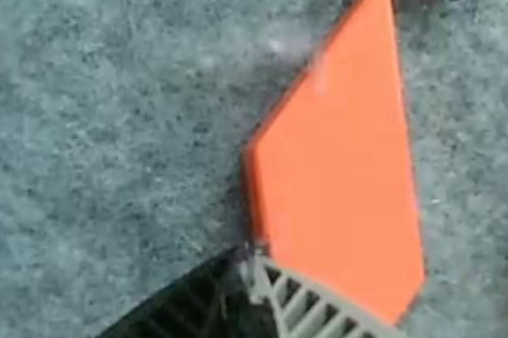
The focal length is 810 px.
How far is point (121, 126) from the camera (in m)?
0.122
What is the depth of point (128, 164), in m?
0.123
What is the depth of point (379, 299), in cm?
12.4
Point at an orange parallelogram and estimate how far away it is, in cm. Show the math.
Pixel: (336, 162)
Edge pixels: (242, 170), (409, 148)
Size in the image = √((409 − 242)² + (170 − 148)²) = 168 px
Physical size ≈ 2.6 cm
Distance = focal length × physical size ÷ size in the image = 810 × 2.6 ÷ 168 = 12.5 cm
